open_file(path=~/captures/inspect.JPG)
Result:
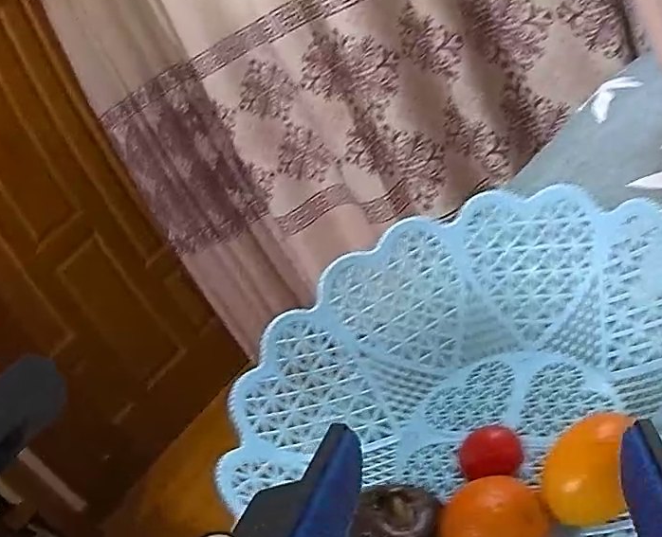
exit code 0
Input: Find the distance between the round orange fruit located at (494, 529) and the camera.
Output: Approximately 17.3 cm.
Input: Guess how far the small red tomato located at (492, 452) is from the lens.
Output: Approximately 20.5 cm.
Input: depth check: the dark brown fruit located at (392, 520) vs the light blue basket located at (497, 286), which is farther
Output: The light blue basket.
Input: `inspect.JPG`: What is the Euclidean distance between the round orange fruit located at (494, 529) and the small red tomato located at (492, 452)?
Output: Approximately 3.7 cm.
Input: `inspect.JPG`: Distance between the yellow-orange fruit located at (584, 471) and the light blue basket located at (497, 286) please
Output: Approximately 12.5 cm.
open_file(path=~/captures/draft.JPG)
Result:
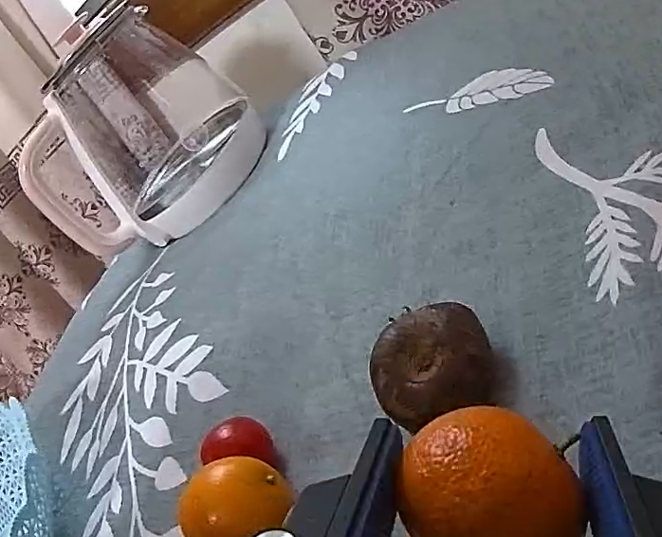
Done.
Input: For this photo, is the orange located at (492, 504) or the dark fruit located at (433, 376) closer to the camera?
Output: The orange.
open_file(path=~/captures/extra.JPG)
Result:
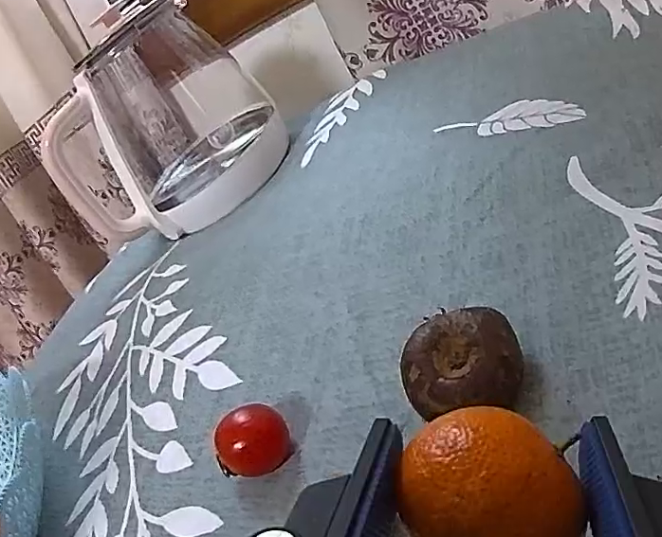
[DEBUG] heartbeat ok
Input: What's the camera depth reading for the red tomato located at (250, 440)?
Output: Approximately 21.5 cm.
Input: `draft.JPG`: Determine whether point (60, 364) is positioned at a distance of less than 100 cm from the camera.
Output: Yes.
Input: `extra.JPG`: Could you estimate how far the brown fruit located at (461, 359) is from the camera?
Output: Approximately 17.9 cm.
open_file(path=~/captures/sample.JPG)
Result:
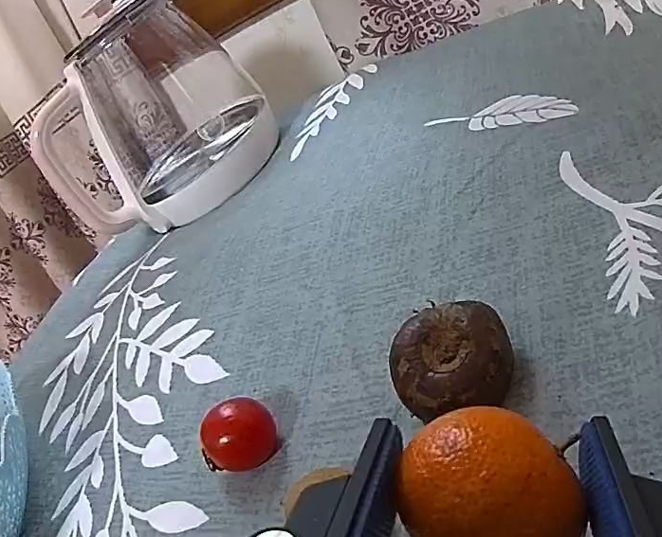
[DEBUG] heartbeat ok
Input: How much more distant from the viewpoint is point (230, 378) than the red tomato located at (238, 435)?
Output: Approximately 6.3 cm.
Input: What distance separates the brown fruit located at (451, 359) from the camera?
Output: Approximately 17.7 cm.
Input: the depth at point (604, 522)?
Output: Approximately 8.2 cm.
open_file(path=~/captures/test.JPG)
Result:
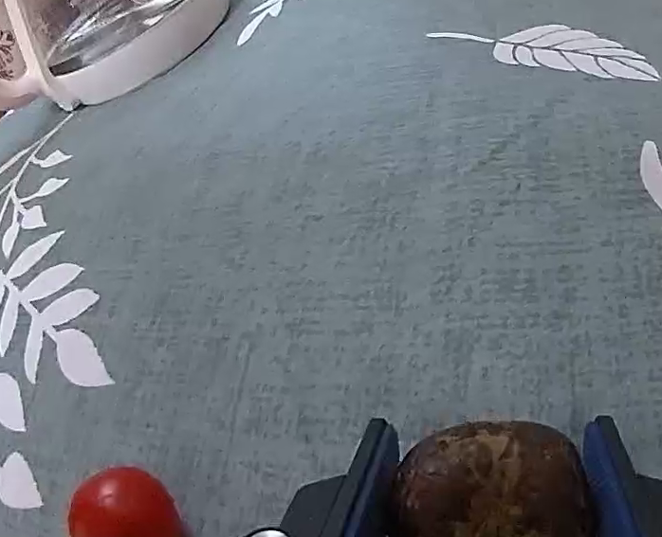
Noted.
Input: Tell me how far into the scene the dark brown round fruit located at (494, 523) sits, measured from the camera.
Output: Approximately 9.4 cm.
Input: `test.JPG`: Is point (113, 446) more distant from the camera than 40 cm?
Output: No.
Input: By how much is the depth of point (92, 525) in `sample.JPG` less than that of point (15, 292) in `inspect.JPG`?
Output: 131.1 cm.
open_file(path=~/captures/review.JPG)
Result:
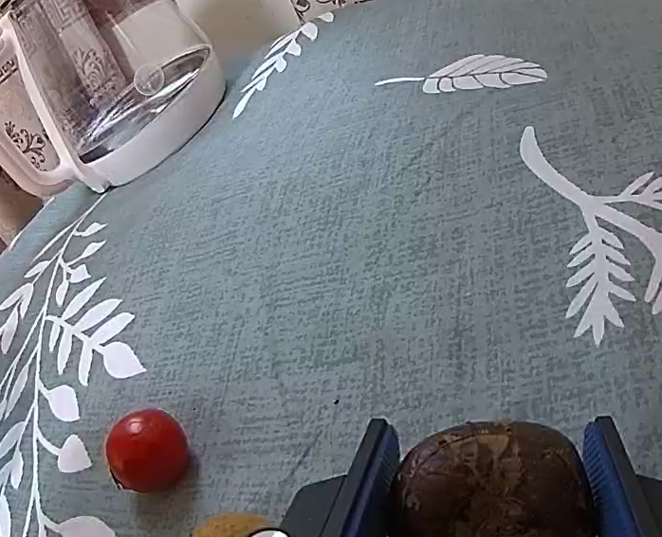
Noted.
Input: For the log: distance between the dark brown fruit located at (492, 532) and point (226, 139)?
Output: Approximately 33.6 cm.
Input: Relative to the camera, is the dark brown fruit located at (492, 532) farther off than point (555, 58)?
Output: No.
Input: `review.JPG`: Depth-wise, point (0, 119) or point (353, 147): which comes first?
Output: Point (353, 147).
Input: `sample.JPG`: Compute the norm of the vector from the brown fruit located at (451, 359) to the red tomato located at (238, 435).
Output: Approximately 8.8 cm.
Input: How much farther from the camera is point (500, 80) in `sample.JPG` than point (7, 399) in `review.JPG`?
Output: 6.7 cm.
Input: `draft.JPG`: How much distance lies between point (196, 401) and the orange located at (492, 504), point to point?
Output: Approximately 22.6 cm.
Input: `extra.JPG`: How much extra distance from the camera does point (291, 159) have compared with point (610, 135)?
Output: Approximately 24.2 cm.
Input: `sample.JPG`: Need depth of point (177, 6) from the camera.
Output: Approximately 65.2 cm.
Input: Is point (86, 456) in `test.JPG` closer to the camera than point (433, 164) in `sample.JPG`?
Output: Yes.
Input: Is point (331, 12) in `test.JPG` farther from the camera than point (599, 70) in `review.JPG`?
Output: Yes.
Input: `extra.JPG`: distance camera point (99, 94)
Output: Approximately 45.7 cm.
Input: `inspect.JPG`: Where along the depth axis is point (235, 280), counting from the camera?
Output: Approximately 159.9 cm.
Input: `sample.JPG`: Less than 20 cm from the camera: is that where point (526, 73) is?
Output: No.
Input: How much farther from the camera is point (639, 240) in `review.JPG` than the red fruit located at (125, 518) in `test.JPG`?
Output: 3.1 cm.
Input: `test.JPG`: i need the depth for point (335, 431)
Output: Approximately 14.4 cm.
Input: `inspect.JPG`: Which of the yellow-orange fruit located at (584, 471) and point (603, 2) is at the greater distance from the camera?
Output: Point (603, 2).
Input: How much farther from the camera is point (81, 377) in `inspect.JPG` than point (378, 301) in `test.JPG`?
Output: 152.2 cm.
